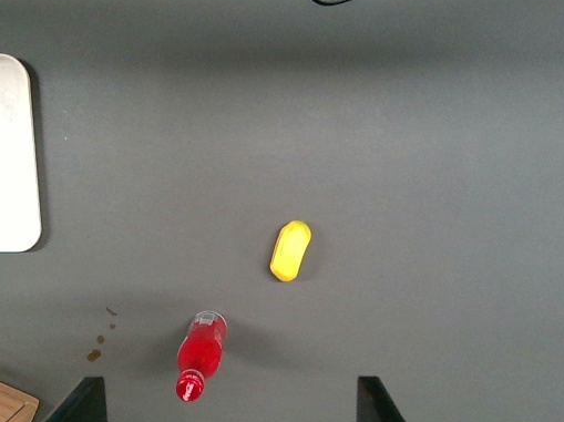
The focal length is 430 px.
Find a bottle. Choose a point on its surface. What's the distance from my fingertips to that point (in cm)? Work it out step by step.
Where the fingertips would meet: pixel (226, 385), depth ≈ 15.5 cm
Bottle: pixel (200, 351), depth ≈ 50.7 cm
Forward = object depth - fingertip depth = 50.7 - 15.5 = 35.2 cm
Right of the fingertips ≈ -5.4 cm
Down from the fingertips ≈ 8.1 cm
Straight-line distance = sqrt(forward^2 + right^2 + down^2) = sqrt(35.2^2 + (-5.4)^2 + 8.1^2) = 36.5 cm
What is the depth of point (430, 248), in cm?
61.2
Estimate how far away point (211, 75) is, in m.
0.58
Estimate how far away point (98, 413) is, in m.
0.14
